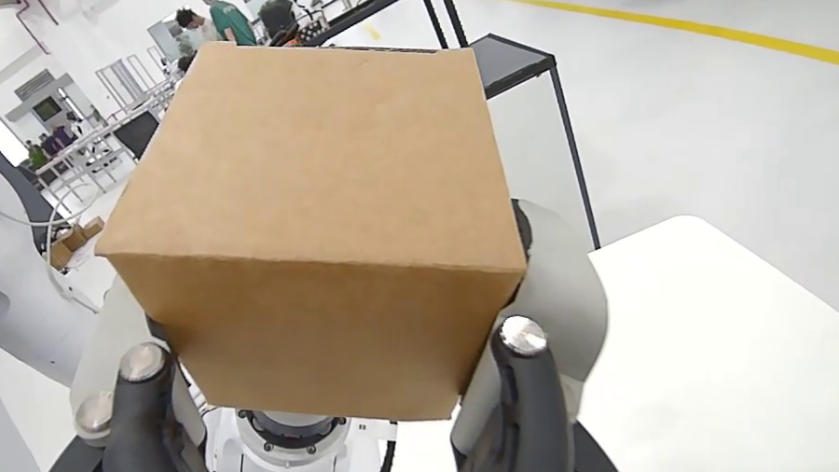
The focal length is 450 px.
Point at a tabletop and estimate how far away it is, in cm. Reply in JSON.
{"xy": [714, 367], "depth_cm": 52.2}
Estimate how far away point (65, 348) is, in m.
0.451
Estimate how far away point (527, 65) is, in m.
0.914
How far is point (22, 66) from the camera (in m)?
5.654
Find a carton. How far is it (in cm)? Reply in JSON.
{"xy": [323, 247], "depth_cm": 8.1}
